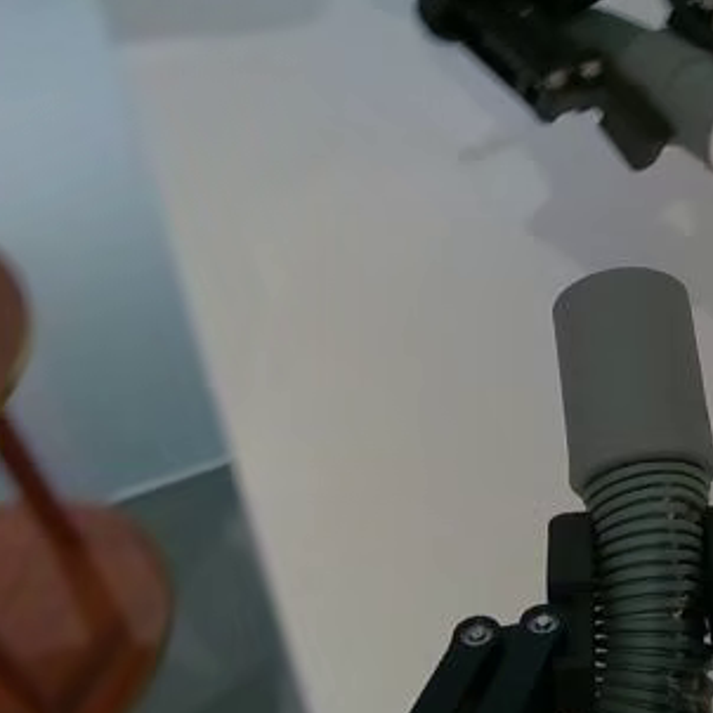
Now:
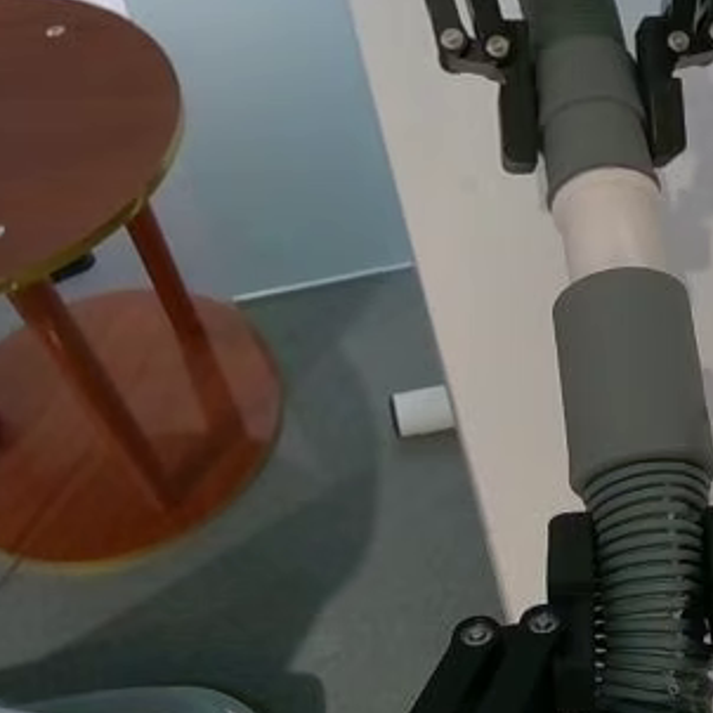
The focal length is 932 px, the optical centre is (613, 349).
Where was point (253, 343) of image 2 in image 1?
[135, 543]
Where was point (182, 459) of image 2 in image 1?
[64, 679]
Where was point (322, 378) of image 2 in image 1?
[209, 570]
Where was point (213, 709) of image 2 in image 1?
out of view
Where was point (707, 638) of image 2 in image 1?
on the gripper
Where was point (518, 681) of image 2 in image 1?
on the gripper
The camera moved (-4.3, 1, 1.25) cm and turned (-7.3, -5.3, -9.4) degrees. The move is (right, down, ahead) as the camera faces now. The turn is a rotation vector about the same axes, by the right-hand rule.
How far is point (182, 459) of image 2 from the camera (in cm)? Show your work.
Same point in image 1: (64, 679)
Lens distortion: too large to triangulate
Depth: about 108.1 cm
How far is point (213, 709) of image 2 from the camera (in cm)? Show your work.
Same point in image 1: out of view, so can't triangulate
Depth: about 83.0 cm
